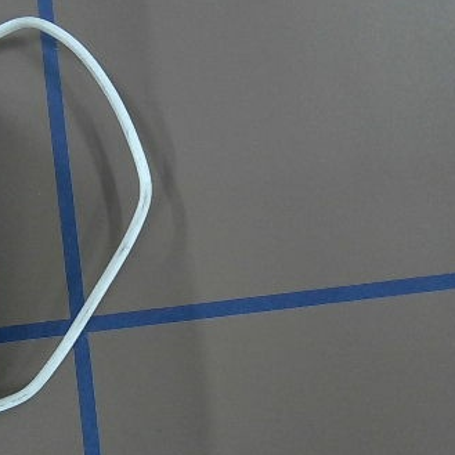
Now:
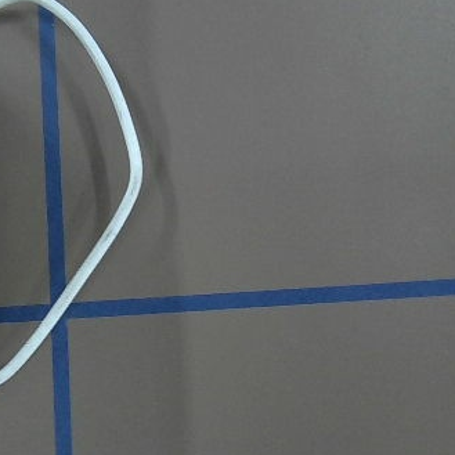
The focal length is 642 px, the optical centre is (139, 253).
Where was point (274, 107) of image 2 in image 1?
[274, 115]
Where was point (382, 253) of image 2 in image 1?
[387, 250]
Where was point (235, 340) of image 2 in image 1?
[251, 343]
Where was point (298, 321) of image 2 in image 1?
[310, 321]
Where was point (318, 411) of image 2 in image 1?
[336, 406]
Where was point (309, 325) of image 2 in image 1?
[321, 324]
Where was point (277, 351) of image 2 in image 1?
[292, 351]
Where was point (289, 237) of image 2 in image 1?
[297, 239]
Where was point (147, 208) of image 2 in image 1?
[158, 220]
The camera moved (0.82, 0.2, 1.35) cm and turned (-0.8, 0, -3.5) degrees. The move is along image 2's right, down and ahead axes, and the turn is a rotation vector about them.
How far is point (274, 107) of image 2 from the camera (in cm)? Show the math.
In image 1: (274, 115)
Lens distortion: small
Corrected for the turn = (274, 115) rotated by (0.8, 0, 3.5) degrees = (283, 114)
Shift in x = 283 - 274 = 9 px, too small to triangulate
Depth ≈ 40.5 cm
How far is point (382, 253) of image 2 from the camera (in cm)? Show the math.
In image 1: (387, 250)
Lens distortion: small
Corrected for the turn = (387, 250) rotated by (0.8, 0, 3.5) degrees = (387, 256)
Shift in x = 387 - 382 = 5 px, too small to triangulate
Depth ≈ 39.5 cm
